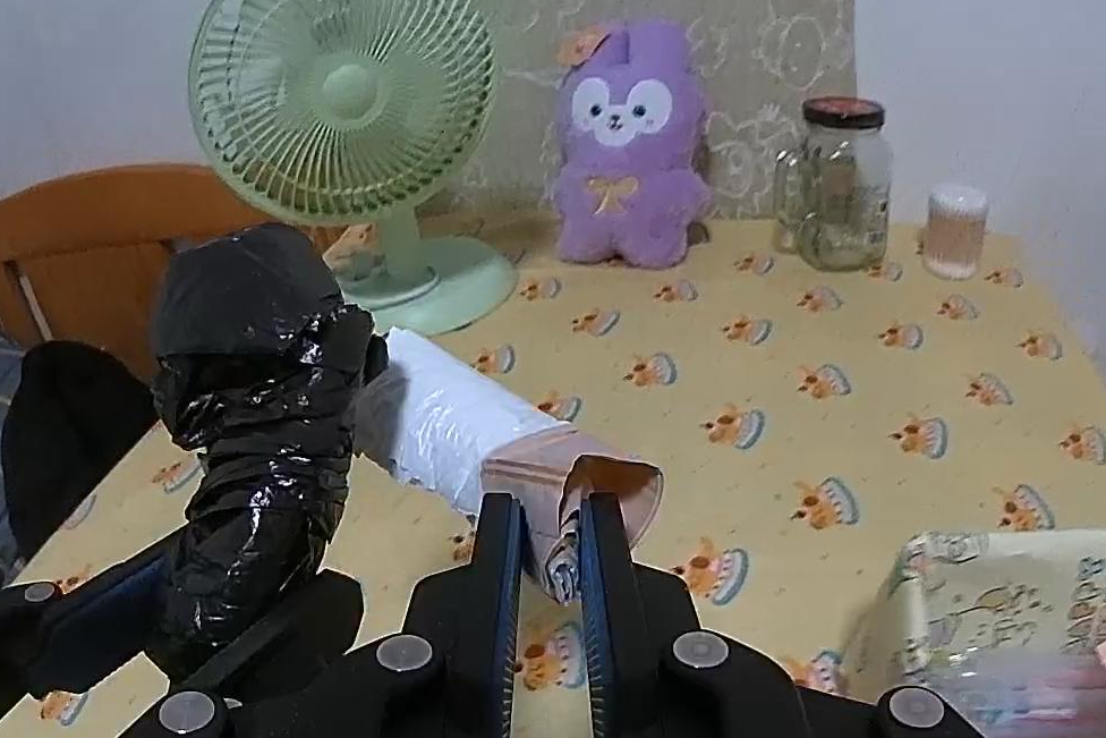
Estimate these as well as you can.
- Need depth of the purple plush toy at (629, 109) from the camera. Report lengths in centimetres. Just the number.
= 57.8
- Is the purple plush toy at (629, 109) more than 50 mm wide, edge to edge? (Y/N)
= Y
